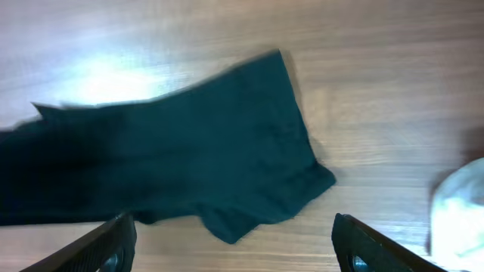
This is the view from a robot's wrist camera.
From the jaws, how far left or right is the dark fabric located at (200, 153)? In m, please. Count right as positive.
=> -0.056
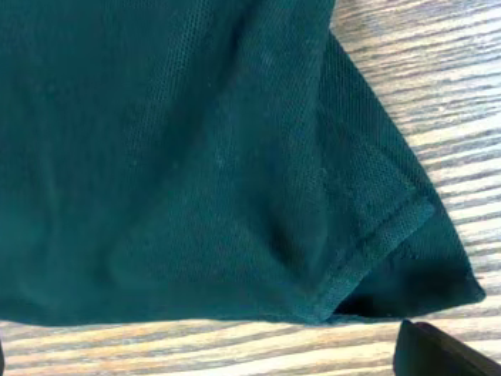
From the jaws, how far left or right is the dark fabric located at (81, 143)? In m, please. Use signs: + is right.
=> -0.043
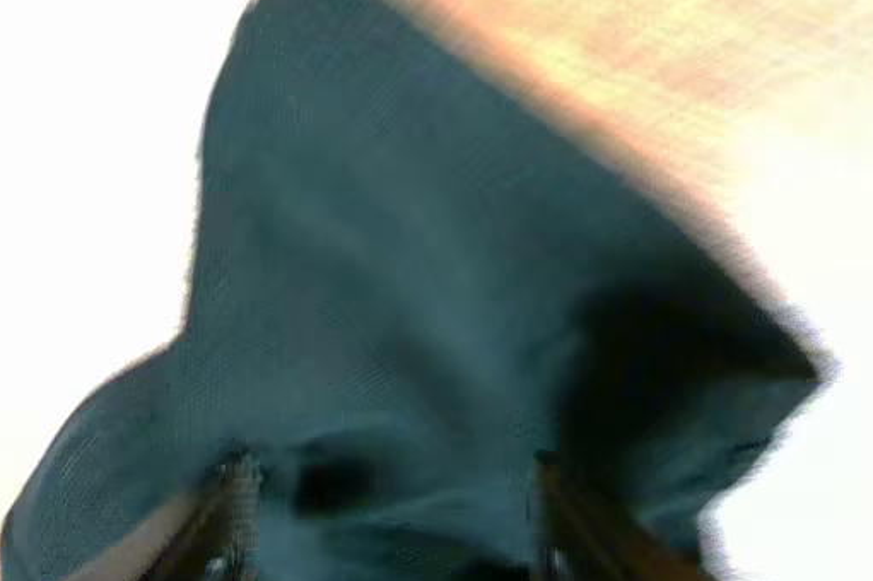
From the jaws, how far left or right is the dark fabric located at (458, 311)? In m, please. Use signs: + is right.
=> +0.016
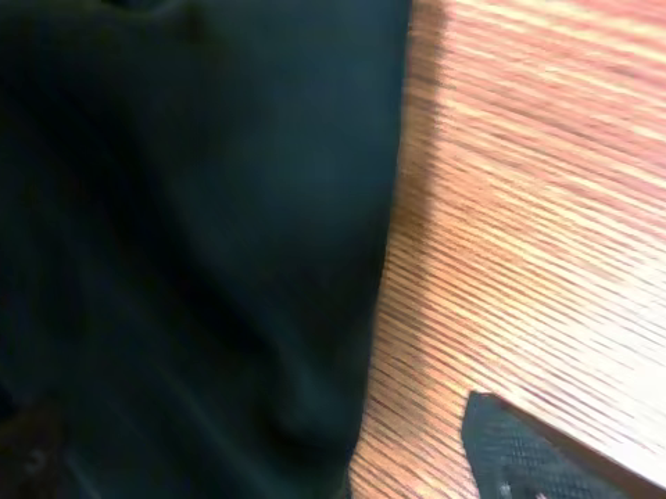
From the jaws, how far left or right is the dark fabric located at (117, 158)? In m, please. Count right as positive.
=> -0.055
